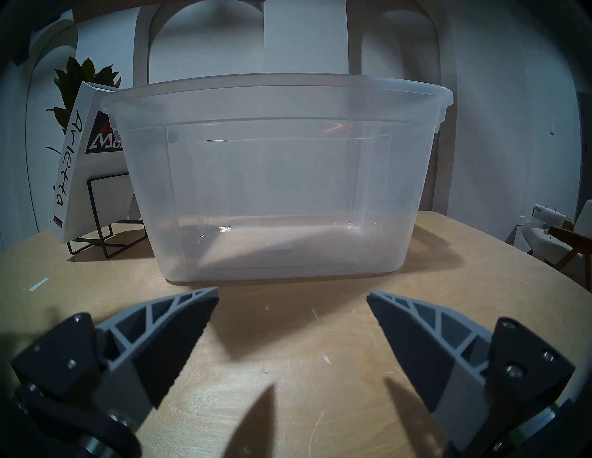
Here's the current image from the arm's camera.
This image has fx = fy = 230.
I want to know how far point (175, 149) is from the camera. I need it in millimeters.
218
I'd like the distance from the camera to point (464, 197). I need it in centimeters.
153.7
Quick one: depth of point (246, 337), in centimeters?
19.8
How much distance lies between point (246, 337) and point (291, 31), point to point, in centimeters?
157.2
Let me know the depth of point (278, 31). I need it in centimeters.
115.1
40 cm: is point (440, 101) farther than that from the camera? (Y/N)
N
